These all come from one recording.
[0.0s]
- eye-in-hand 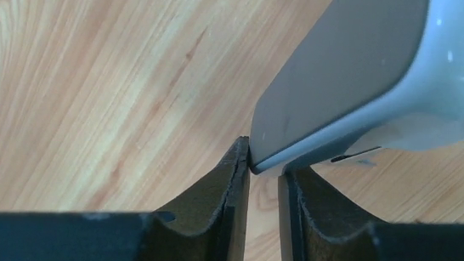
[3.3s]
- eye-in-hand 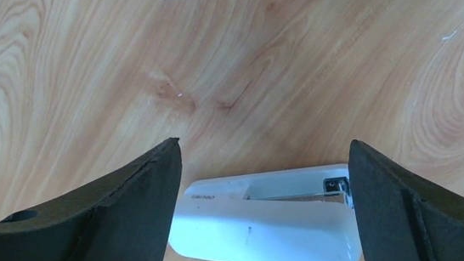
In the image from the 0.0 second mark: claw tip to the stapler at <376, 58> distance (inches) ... 3.9
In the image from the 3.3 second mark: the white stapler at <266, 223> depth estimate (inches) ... 6.5
